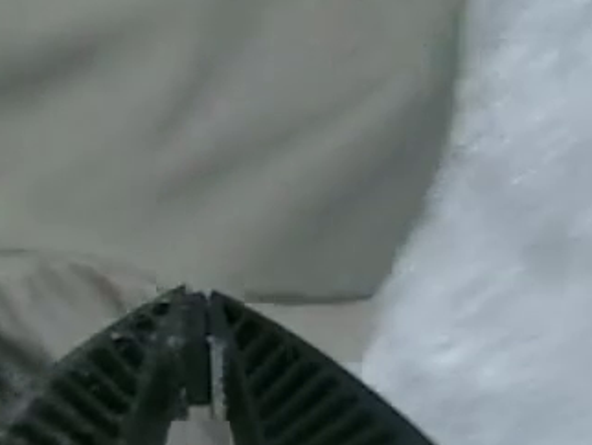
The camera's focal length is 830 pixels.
Input: which of the spot at pixel (399, 337) and the spot at pixel (2, 85) does the camera see from farther away
(1) the spot at pixel (399, 337)
(2) the spot at pixel (2, 85)
Output: (1)
Input: In terms of distance to the camera, which is greater: the spot at pixel (83, 162) or the spot at pixel (510, 422)?
(1) the spot at pixel (510, 422)
(2) the spot at pixel (83, 162)
Output: (1)
Input: How far is the spot at pixel (399, 337) to the spot at pixel (569, 341)?
(1) 0.048 meters
(2) 0.070 meters
Output: (1)
Input: So how far is the spot at pixel (510, 422) from the spot at pixel (480, 81)?
(1) 0.213 meters
(2) 0.101 meters
(3) 0.047 meters
(4) 0.022 meters
Output: (2)
Input: Need depth of the spot at pixel (480, 81) from the camera.
(1) 0.330 meters
(2) 0.524 meters
(3) 0.208 meters
Output: (3)
